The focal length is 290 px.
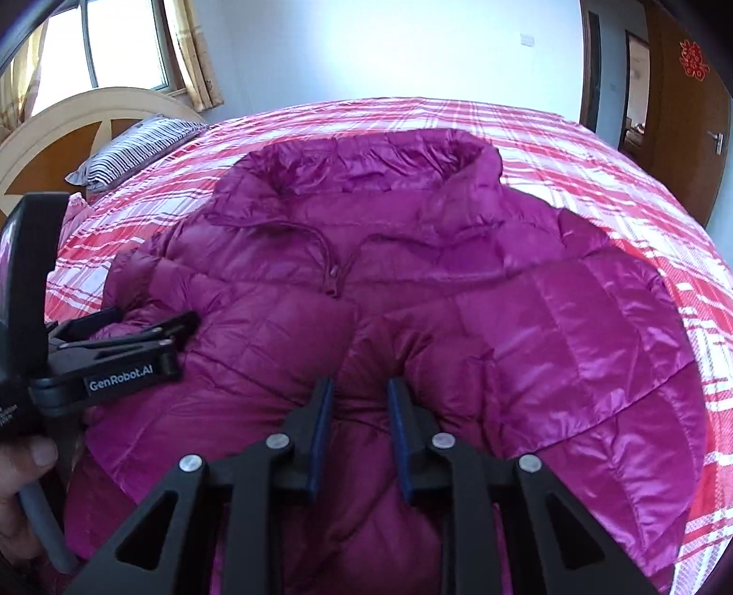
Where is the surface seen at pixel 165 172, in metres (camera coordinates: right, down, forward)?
(-0.515, -0.336, 0.564)

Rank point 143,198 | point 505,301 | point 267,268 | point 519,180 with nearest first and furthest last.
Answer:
point 505,301
point 267,268
point 519,180
point 143,198

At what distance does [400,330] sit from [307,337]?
43 millimetres

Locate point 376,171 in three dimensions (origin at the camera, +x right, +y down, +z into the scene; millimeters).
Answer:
(9, -116, 248)

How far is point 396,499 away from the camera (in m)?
0.082

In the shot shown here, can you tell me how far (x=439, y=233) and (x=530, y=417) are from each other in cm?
11.0

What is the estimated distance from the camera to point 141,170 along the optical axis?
0.768m

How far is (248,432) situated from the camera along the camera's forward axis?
0.099m

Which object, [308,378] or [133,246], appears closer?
[308,378]

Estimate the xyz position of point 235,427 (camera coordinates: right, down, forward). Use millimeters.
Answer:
(-53, 52, 99)

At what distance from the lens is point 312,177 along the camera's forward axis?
25.7 centimetres

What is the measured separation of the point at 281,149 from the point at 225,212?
0.112 metres

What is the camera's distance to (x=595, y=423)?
3.34 inches

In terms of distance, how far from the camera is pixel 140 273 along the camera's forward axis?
0.595ft

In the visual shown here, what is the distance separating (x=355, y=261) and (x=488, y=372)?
104 mm

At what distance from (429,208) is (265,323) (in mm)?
122

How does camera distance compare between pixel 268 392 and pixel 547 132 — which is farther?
pixel 547 132

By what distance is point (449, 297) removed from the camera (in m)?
0.142

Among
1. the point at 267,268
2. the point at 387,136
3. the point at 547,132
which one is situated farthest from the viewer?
the point at 547,132

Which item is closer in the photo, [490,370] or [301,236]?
[490,370]

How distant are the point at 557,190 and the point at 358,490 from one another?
0.341 m

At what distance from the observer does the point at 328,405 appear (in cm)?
9.7

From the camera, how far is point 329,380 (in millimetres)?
109
